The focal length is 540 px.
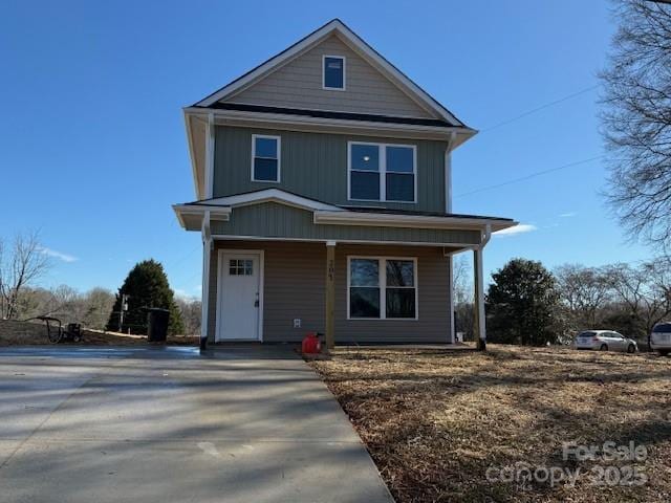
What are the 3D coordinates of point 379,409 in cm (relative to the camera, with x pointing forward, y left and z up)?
(593, -48, -172)

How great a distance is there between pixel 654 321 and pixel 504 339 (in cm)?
2528

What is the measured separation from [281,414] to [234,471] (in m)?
1.58

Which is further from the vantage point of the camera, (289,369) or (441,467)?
(289,369)

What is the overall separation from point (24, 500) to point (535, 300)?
105 feet

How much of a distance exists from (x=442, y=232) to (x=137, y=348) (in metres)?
7.13

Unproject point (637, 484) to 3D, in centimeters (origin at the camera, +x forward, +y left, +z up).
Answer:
(416, -232, -179)

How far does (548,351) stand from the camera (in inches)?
527

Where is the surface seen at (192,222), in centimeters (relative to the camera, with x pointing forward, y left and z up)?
(1224, 323, 65)

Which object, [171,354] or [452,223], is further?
[452,223]

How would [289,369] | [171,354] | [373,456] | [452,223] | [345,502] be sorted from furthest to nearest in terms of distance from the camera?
[452,223] → [171,354] → [289,369] → [373,456] → [345,502]

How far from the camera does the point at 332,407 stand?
6.14 m

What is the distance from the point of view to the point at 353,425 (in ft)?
18.0

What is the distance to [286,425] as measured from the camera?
17.6 feet

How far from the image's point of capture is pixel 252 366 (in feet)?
28.3

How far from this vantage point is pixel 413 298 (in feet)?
46.6

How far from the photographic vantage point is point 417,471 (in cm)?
429

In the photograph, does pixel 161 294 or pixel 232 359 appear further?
pixel 161 294

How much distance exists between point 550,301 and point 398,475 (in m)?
30.9

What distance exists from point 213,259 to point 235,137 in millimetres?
3028

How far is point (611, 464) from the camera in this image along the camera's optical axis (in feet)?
14.8

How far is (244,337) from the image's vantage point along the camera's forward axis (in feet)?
43.5

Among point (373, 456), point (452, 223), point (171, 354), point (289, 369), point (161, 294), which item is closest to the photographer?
point (373, 456)
